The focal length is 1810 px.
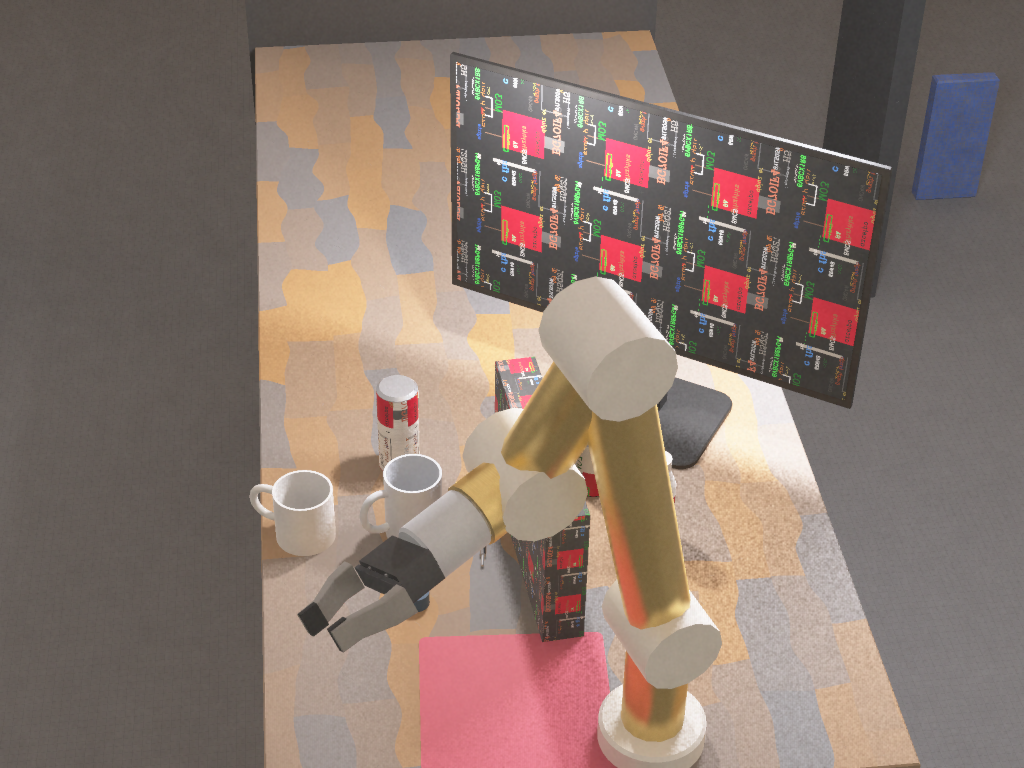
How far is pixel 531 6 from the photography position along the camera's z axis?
3252mm

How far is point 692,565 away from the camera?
2230 mm

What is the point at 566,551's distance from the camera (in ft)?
6.69

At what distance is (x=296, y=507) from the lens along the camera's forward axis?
2275mm

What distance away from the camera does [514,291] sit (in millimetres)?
2432

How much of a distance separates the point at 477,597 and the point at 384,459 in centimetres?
25.2

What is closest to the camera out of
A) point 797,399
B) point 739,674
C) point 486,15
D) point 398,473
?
point 739,674

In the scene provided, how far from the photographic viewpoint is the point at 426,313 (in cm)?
262.7

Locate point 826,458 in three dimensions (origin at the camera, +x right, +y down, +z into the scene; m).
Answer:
(0.624, 0.148, 3.594)

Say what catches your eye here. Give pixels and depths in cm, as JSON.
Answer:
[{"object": "can", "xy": [397, 418], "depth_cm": 228.1}]

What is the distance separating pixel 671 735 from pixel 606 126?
2.422 feet

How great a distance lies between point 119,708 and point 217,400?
32.50 inches

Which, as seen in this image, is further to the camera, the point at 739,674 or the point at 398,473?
the point at 398,473

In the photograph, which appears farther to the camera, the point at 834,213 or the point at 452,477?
the point at 452,477

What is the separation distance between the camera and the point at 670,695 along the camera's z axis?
1923 mm

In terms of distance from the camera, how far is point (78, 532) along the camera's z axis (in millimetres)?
3401

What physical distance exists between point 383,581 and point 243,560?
1699 millimetres

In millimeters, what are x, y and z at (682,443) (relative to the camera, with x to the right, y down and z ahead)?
(225, 79, 2394)
